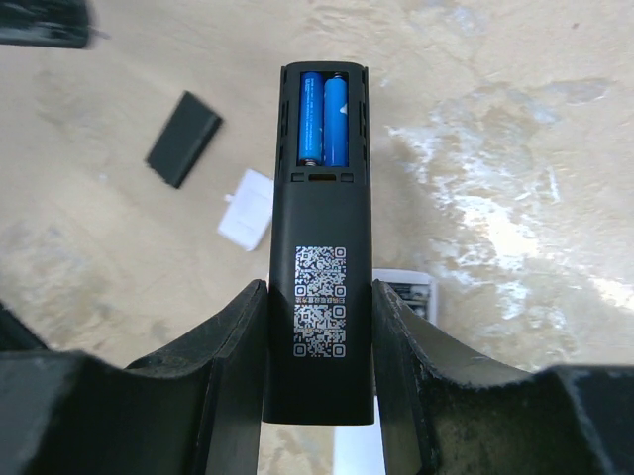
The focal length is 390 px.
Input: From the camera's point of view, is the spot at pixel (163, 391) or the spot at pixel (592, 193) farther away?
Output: the spot at pixel (592, 193)
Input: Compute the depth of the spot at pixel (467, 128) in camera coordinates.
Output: 22.4cm
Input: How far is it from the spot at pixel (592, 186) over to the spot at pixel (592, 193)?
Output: 0.4cm
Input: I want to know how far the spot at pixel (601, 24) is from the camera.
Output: 20.6cm
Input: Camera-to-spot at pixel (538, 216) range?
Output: 20.9cm
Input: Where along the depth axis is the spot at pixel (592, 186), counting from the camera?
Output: 20.2cm
